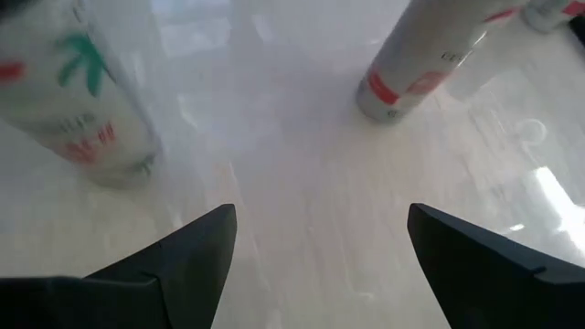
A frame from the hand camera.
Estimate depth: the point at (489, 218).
10.8 in.
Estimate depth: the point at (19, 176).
8.4 in.
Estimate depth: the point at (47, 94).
4.4 in.
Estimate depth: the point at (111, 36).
10.5 in.
